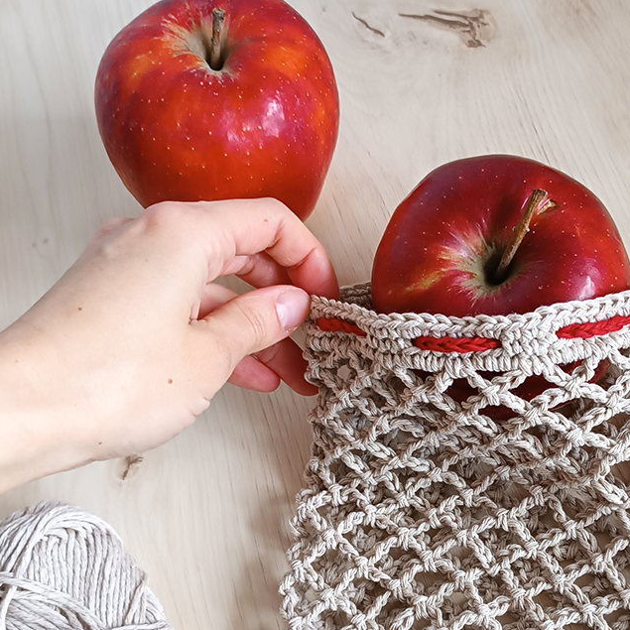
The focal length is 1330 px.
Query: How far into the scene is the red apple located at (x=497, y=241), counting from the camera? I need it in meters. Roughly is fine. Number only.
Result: 0.42
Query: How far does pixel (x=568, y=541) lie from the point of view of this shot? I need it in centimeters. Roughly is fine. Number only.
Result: 43
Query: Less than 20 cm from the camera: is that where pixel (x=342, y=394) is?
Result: No.
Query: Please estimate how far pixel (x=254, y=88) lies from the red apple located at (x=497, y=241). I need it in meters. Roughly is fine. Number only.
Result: 0.09
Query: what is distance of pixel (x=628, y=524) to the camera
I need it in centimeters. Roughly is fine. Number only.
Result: 42
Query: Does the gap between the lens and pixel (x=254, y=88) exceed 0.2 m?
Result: Yes.
